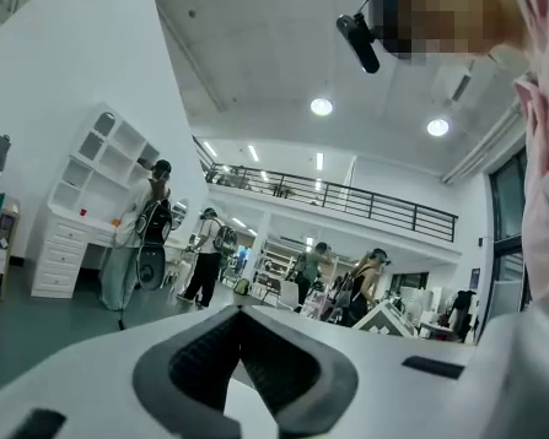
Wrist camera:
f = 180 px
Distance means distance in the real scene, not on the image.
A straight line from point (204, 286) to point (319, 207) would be 10.4 ft long.
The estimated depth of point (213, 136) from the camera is 20.1 ft.
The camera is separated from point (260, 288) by 15.2 ft.
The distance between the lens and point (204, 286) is 8.4 ft.
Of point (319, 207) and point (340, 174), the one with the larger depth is point (340, 174).
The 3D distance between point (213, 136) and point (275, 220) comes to 12.7 ft.
